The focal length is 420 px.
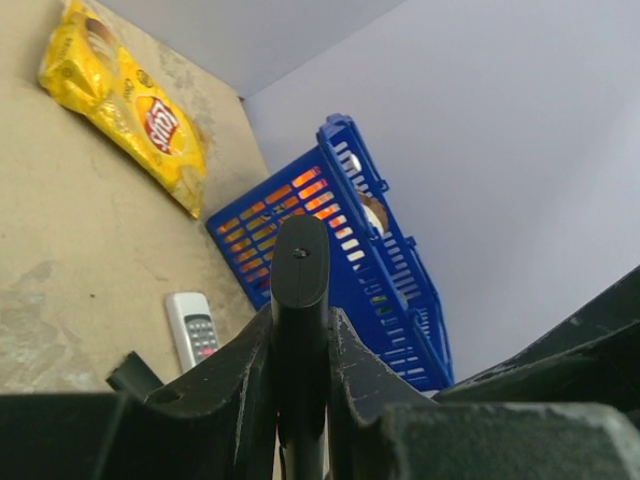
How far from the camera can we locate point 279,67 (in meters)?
0.871

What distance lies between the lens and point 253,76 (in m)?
0.868

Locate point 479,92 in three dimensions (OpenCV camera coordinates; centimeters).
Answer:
(29.8, -27.7, 77.8)

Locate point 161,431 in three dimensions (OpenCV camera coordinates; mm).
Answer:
(-16, 19, 42)

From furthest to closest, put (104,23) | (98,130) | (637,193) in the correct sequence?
1. (637,193)
2. (104,23)
3. (98,130)

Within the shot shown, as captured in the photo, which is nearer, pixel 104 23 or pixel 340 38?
pixel 104 23

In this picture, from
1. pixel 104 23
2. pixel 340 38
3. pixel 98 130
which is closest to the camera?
pixel 98 130

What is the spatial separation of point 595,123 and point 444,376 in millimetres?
522

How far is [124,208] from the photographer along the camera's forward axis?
0.441 m

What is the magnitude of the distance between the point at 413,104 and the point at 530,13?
0.840ft

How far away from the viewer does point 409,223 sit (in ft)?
2.689

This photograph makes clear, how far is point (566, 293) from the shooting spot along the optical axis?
0.725m

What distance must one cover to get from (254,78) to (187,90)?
0.225m

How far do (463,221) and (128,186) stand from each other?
579 mm

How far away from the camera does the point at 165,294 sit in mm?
443

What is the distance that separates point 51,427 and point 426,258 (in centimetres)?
80.9

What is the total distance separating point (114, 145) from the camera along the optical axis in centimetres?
46.7

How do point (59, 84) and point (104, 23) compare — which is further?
point (104, 23)

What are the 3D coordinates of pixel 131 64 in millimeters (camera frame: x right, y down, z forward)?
(-235, -220, 526)

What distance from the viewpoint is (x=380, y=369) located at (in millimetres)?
91

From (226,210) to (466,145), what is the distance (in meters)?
0.484

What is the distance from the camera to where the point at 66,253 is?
0.356 metres

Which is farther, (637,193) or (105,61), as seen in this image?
(637,193)
